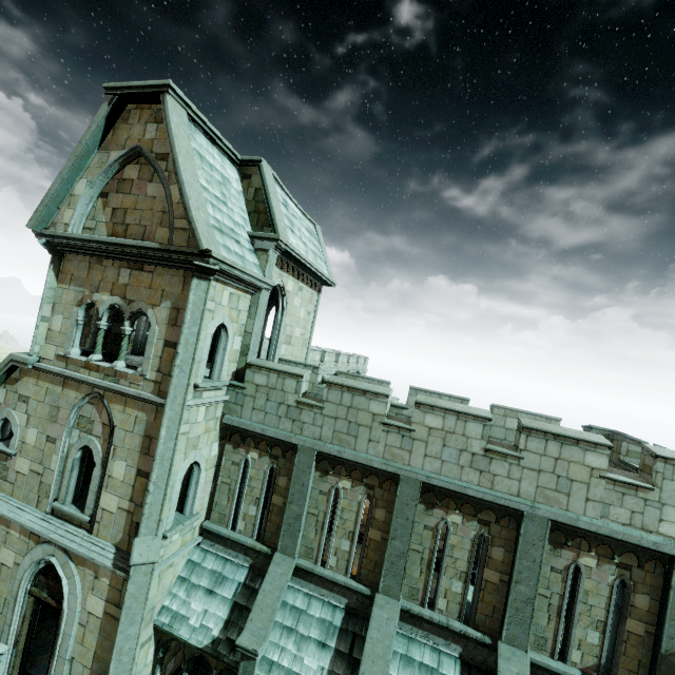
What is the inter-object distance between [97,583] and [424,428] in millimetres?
9912

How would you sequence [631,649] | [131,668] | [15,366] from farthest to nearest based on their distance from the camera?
[15,366] > [131,668] > [631,649]

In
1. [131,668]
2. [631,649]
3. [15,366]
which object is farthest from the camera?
[15,366]

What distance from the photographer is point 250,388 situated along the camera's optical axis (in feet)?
36.8

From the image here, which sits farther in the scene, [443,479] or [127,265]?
[127,265]

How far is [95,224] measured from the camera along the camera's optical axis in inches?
417

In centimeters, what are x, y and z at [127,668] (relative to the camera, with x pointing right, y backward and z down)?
(-548, -880, 862)

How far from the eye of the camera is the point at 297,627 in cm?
959

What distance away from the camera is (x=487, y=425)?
9.15 meters

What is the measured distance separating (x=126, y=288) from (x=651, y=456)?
14.8m

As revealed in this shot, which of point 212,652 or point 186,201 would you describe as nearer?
point 186,201

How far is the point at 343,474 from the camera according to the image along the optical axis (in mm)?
10320

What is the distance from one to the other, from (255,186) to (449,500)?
12227mm

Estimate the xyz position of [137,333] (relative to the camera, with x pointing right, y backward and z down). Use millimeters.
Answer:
(-9382, -15844, -173)

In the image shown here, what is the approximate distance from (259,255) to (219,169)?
3079 mm

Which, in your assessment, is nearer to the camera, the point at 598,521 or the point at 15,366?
the point at 598,521

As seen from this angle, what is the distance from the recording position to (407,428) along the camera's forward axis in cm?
966

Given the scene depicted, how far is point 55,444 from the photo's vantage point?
33.9ft

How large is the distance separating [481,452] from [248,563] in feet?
26.6

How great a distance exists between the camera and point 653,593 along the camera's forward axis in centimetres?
803

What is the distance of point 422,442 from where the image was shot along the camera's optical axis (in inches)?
376

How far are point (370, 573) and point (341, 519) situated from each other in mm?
1659

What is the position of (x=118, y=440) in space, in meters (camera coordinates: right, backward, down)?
(-6.28, -9.68, 2.95)
